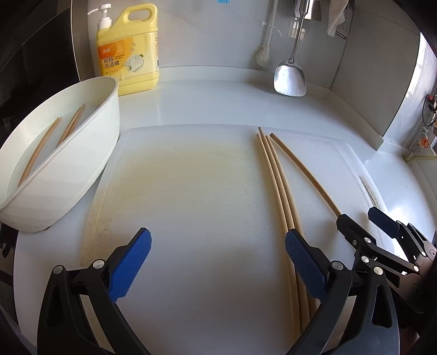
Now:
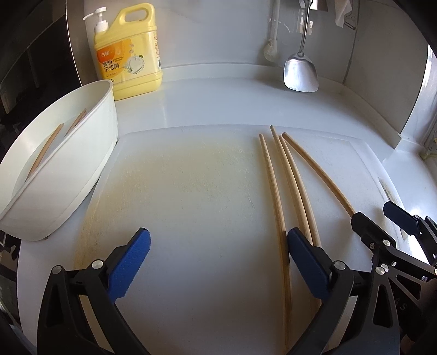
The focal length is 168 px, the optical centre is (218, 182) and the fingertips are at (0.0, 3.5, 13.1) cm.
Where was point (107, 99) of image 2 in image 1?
[114, 95]
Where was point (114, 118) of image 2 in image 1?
[117, 113]
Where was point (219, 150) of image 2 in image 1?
[214, 147]
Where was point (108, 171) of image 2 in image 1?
[113, 163]
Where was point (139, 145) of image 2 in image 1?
[141, 139]
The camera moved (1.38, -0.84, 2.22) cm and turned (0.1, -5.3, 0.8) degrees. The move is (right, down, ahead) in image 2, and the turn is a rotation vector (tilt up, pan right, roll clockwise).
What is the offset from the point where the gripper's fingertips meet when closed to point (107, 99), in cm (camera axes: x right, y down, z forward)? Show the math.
In image 1: (114, 95)
Lens distortion: too large to triangulate
Depth ≈ 13.6 cm
Right of the camera ≈ -12.1 cm
Down from the camera ≈ -9.1 cm
From the fingertips = (right, down, depth) − fingertips = (-12.1, -9.1, 13.6) − (0.0, 3.5, 13.1) = (-12.1, -12.6, 0.5) cm
Between the fingers? no
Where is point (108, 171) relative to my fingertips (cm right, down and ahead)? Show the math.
In image 1: (113, 163)
Lens distortion: too large to triangulate
Depth ≈ 15.4 cm
Right of the camera ≈ -12.0 cm
Down from the camera ≈ -1.2 cm
From the fingertips = (right, down, depth) − fingertips = (-12.0, -1.2, 15.4) − (0.0, 3.5, 13.1) = (-12.0, -4.7, 2.3) cm
Between the fingers? no
